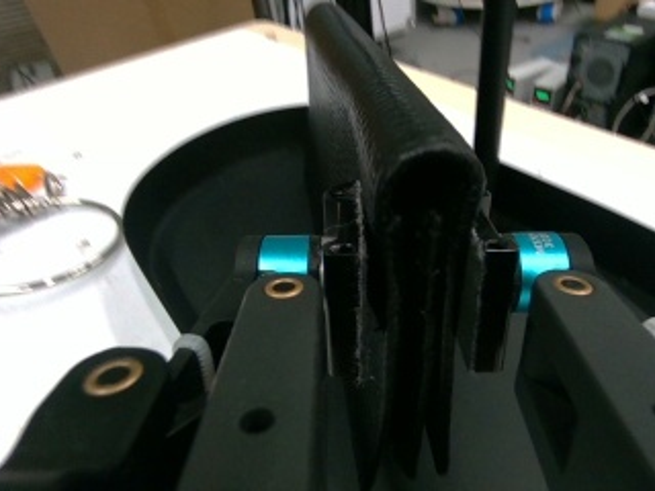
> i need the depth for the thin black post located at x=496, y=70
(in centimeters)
~16.1 centimeters
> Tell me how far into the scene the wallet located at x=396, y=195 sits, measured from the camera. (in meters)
~0.083 meters
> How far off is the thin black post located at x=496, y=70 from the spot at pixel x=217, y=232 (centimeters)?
~15.7 centimeters
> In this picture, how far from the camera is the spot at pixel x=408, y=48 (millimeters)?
~2329 millimeters
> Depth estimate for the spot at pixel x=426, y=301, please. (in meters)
~0.089 meters
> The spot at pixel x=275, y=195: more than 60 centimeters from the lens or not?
No
